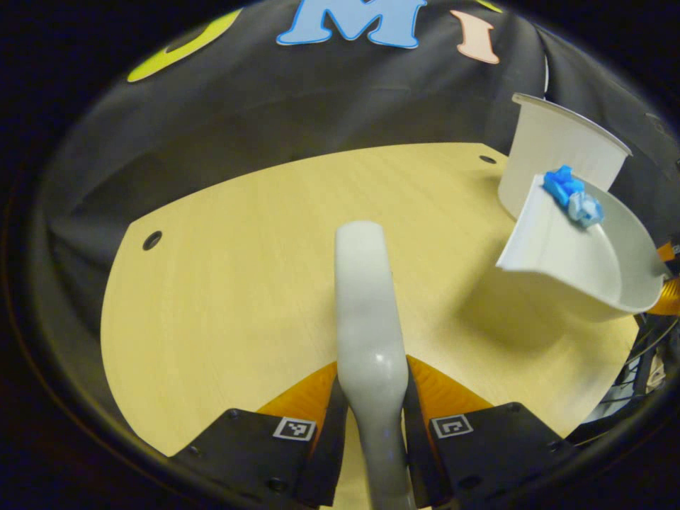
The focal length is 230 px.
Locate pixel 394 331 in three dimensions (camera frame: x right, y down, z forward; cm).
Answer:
(3.0, 4.9, 12.1)

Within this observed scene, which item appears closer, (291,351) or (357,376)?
(357,376)

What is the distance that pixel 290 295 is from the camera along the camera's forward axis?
0.297m

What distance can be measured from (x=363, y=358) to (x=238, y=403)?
0.681ft

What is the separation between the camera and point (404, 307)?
267mm

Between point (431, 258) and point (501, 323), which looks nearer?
point (501, 323)

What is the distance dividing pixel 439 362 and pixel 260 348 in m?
0.210

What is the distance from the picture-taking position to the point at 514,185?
344 mm

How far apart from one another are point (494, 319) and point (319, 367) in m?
0.229

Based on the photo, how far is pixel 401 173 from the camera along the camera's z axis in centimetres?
50.7

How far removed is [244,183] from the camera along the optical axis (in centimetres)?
53.0

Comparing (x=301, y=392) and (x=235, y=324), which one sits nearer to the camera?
(x=301, y=392)

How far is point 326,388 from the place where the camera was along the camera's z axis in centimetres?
10.8

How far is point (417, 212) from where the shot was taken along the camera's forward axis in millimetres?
396

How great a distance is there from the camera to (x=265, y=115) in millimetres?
465

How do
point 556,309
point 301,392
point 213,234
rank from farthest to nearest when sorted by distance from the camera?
point 213,234, point 556,309, point 301,392

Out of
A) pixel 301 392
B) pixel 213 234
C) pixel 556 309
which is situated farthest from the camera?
pixel 213 234

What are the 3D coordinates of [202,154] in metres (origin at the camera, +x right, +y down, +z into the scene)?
(-0.382, -0.302, 0.475)

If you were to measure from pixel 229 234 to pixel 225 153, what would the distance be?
311mm

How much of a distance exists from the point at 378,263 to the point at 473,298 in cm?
20.1

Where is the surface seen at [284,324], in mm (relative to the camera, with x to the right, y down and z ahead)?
(-71, 96, 269)

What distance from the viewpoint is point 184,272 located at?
337 mm

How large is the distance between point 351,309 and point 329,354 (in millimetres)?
140
